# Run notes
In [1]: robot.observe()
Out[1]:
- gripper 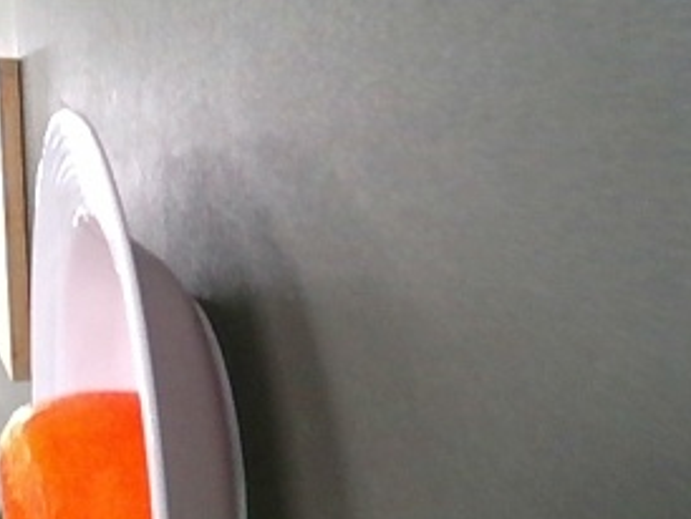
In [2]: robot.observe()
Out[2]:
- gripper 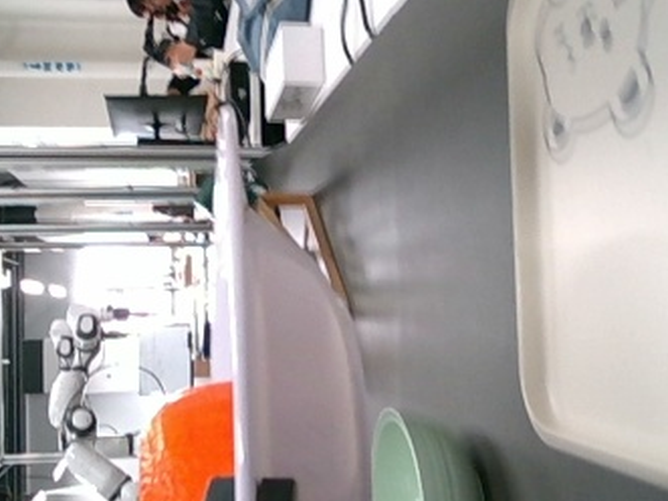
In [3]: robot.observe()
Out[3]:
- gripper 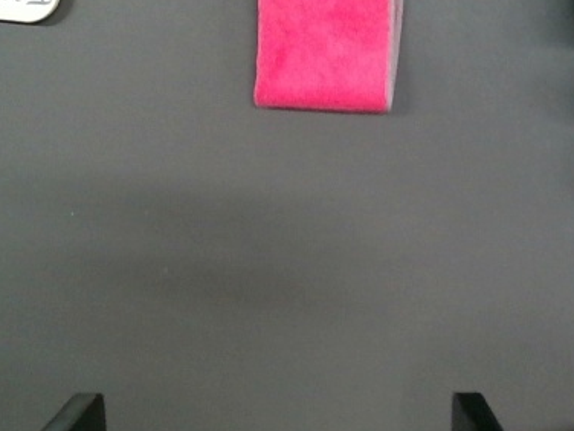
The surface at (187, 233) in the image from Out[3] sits 58.6 centimeters from the camera.
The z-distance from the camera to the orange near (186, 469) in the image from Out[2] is 21.2 centimeters.
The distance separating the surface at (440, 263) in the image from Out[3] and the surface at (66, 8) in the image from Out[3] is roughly 42.2 centimeters.
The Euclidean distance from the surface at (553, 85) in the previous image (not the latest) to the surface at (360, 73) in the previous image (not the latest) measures 47.8 centimeters.
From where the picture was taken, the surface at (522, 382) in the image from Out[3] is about 56.4 centimeters away.
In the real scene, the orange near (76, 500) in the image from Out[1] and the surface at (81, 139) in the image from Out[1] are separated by 9.3 centimeters, point to point.
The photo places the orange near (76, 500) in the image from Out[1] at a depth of 24.6 centimeters.
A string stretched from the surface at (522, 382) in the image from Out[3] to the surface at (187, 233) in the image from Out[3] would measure 35.8 centimeters.
